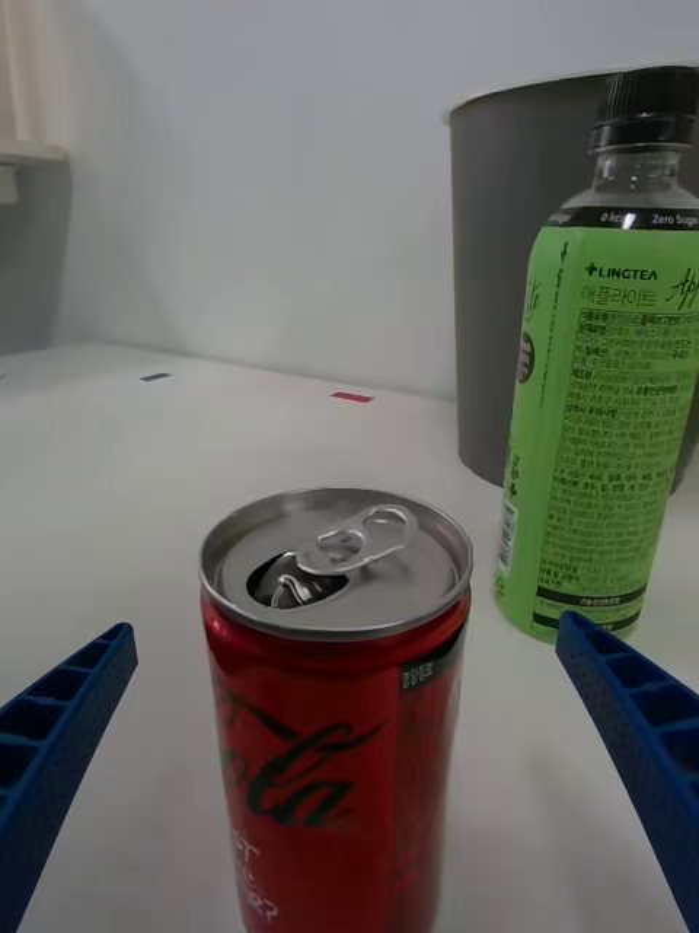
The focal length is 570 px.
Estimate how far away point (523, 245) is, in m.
0.31
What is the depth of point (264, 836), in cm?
10.9
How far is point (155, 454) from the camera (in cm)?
44.1
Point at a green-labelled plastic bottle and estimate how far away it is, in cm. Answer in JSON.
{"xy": [607, 368], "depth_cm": 18.8}
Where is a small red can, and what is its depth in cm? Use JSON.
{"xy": [335, 656], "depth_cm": 8.9}
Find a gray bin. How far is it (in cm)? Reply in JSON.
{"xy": [506, 164], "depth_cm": 30.0}
